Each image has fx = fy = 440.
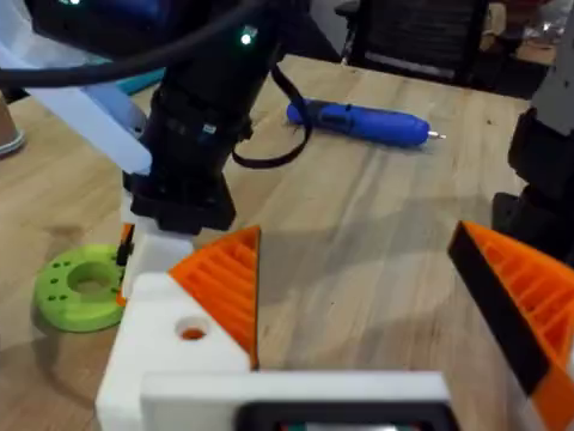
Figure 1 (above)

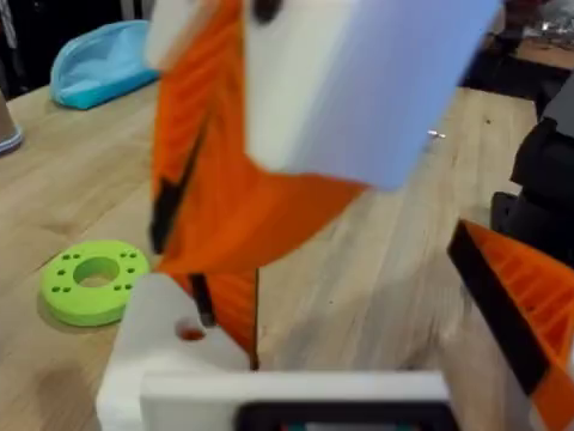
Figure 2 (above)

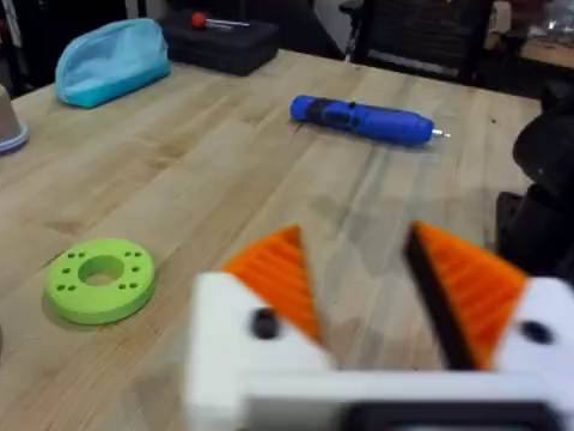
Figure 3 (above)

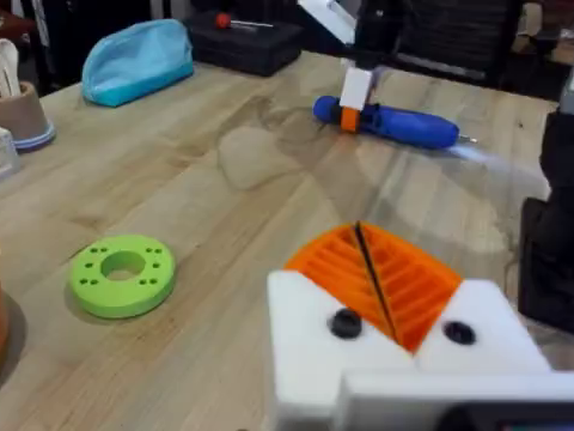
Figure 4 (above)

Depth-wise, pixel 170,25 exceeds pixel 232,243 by 29.1 cm.
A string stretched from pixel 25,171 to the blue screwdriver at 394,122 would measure 48.5 cm.
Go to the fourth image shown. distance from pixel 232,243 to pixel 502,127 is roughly 52.3 cm
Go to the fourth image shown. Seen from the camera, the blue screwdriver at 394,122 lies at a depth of 62.5 cm.
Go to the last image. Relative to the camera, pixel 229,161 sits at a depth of 56.0 cm.
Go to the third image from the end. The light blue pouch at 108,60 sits 66.2 cm from the camera.
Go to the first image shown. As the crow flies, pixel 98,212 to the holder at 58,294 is 13.9 cm.
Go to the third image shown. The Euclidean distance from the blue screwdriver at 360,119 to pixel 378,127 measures 2.7 cm.
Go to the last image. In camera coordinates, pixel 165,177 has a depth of 51.5 cm.
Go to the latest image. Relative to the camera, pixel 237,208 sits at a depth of 48.1 cm.
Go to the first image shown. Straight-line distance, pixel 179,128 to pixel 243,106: 4.1 cm.
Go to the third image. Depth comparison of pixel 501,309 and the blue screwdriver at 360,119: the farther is the blue screwdriver at 360,119.
